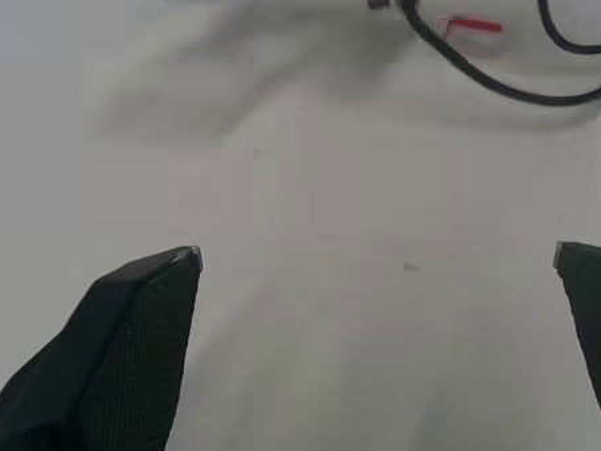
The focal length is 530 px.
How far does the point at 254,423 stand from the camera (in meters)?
0.14

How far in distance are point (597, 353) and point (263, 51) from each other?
0.26m

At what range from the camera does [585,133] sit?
251mm

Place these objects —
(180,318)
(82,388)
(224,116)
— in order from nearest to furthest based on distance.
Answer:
1. (82,388)
2. (180,318)
3. (224,116)

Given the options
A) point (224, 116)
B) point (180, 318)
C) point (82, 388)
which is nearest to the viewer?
point (82, 388)

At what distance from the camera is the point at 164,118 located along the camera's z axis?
0.845ft

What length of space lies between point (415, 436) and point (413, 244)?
0.08 m

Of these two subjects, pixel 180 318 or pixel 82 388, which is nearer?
pixel 82 388

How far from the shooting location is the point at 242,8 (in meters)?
0.34

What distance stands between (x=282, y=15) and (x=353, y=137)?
0.13m

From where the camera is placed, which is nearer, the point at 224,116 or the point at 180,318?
the point at 180,318

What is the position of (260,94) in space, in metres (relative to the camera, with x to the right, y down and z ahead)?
(-0.020, -0.069, 0.275)

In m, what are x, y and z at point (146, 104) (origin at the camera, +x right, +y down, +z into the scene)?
(-0.076, -0.061, 0.266)

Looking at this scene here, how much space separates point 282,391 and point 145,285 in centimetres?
8.2

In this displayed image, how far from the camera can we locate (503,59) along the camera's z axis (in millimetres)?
295

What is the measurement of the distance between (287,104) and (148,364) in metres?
0.21

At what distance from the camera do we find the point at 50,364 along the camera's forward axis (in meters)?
0.07

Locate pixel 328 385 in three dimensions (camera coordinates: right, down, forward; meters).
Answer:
(0.008, 0.047, 0.153)

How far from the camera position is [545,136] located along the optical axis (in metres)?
0.25

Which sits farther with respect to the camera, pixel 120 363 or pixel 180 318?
pixel 180 318

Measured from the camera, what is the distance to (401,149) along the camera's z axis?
24.5 cm

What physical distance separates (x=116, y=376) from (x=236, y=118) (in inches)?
8.08

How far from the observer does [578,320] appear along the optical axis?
0.305ft
